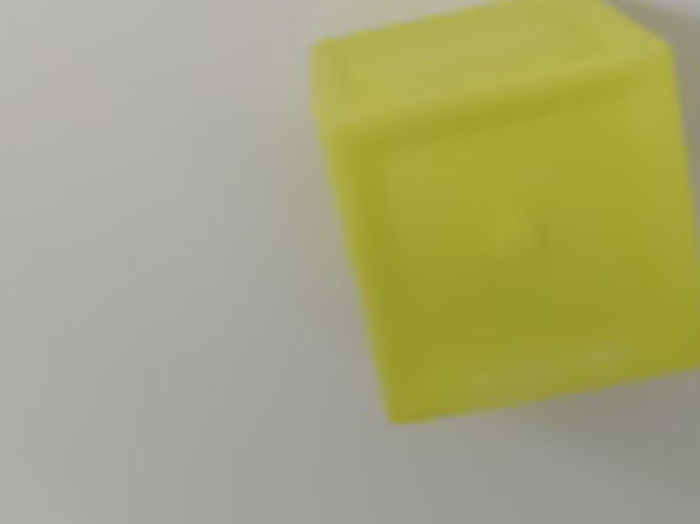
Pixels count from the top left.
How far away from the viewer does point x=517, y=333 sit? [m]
0.215 metres

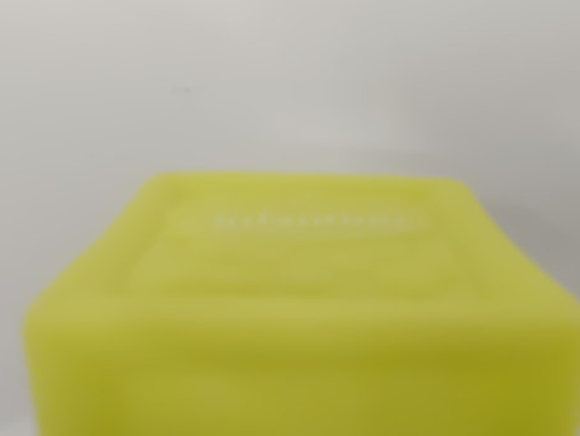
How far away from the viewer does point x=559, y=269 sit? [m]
0.145 metres

